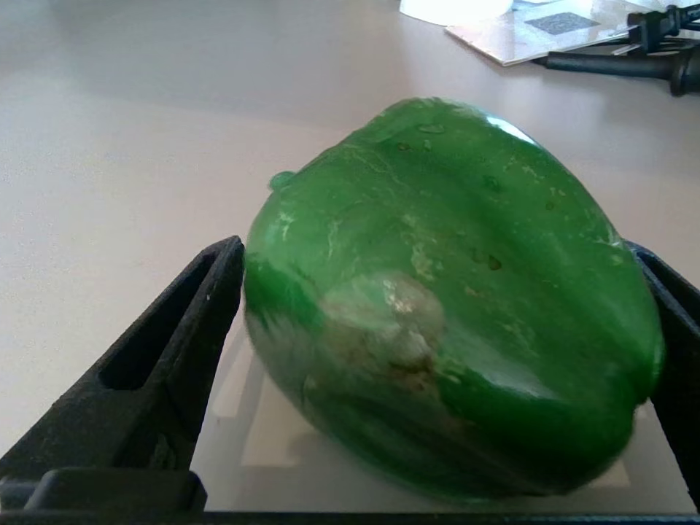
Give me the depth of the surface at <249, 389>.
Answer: 15.1cm
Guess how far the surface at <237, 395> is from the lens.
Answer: 15.0cm
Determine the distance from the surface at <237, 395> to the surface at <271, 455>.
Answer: 2.3cm
